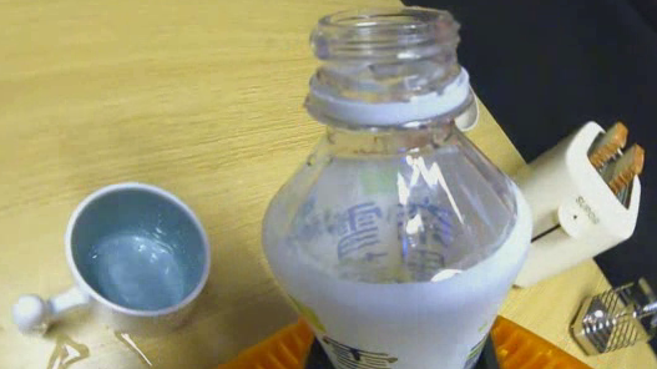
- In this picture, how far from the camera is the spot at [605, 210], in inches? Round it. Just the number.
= 12
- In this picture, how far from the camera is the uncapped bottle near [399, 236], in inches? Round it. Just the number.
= 3
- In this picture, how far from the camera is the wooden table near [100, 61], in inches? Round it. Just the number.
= 14
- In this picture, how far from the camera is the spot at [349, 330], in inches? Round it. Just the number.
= 3
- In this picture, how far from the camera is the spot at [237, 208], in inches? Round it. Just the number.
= 14
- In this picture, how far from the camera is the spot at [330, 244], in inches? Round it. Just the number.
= 3
